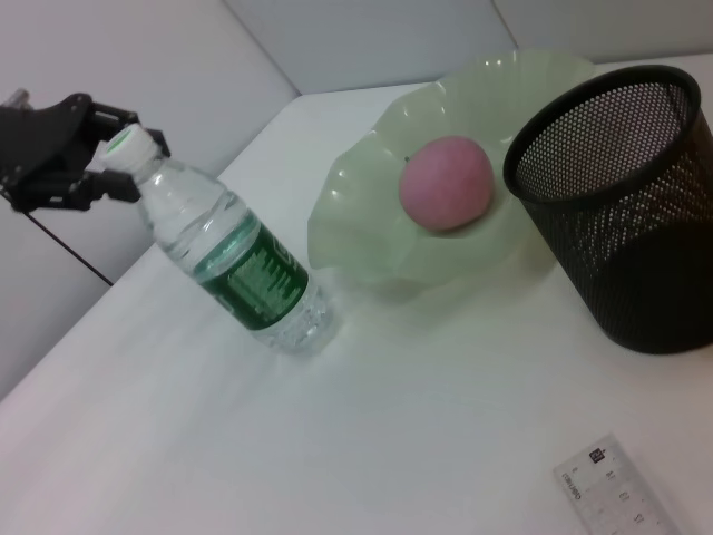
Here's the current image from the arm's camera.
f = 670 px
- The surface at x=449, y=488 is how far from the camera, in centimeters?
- Approx. 33.4 centimeters
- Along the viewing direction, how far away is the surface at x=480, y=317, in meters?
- Approx. 0.407 meters
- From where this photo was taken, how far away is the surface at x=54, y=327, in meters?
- Approx. 0.855 meters
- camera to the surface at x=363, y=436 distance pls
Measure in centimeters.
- Approx. 39.6 centimeters
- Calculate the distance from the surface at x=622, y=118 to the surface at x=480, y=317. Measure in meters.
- Approx. 0.144 meters
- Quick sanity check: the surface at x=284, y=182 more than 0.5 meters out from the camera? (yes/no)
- Yes
